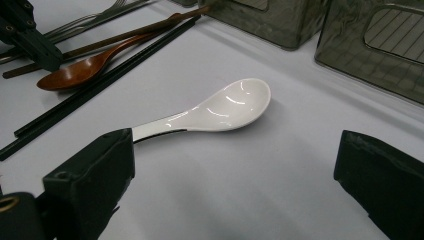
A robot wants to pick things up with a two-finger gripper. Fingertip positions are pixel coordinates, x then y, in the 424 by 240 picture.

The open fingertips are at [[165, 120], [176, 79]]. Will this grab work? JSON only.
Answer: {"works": false, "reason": "misses"}

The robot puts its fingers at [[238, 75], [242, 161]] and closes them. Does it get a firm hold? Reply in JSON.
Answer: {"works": true}

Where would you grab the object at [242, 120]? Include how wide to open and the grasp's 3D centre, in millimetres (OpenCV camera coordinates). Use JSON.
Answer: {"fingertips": [[208, 83], [224, 164]], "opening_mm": 82, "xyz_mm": [3, -2, 171]}

